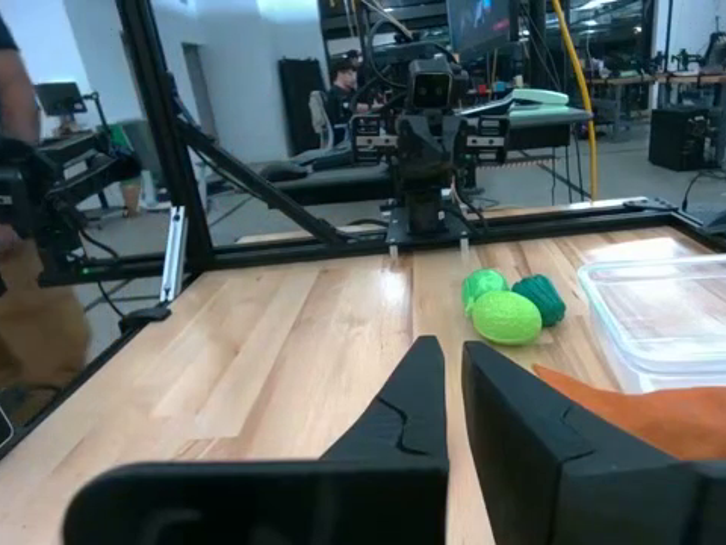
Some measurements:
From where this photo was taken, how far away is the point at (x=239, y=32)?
approximately 500.1 cm
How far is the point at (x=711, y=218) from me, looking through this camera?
approximately 61.6 cm
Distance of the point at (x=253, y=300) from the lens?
approximately 66.1 cm
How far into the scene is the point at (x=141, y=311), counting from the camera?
approximately 65.8 cm
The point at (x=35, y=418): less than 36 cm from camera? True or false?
false
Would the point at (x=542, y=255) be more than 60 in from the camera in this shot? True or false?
false
